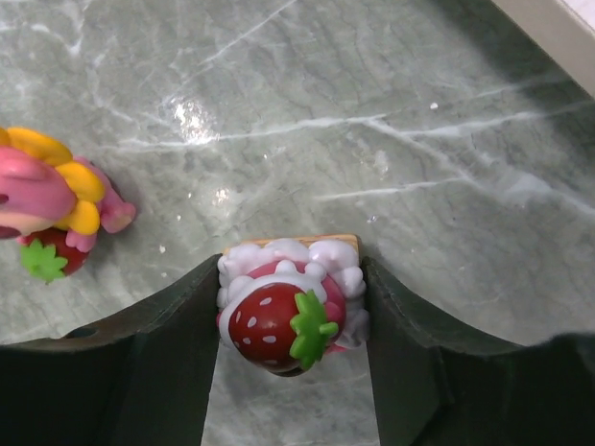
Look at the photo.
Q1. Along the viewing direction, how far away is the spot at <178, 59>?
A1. Roughly 15.7 centimetres

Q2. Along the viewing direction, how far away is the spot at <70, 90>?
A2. Roughly 16.4 centimetres

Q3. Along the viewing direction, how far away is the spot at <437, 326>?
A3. Roughly 7.9 centimetres

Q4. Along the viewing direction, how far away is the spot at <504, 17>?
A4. Roughly 14.0 centimetres

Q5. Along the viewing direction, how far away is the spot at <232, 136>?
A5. Roughly 15.6 centimetres

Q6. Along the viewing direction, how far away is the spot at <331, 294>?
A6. Roughly 11.8 centimetres

